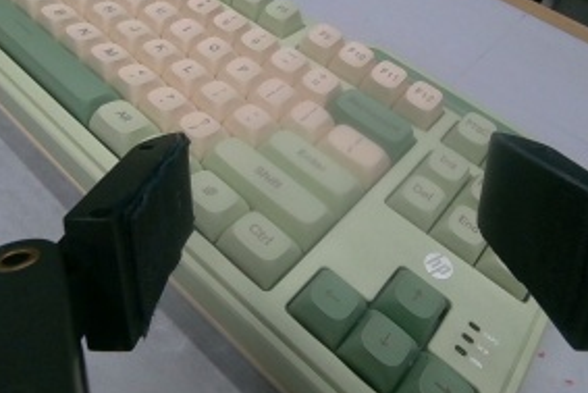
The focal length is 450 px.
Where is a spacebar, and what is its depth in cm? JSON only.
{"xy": [52, 65], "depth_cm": 18.0}
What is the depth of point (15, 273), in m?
0.062
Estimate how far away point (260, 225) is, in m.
0.146
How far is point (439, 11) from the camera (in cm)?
35.9
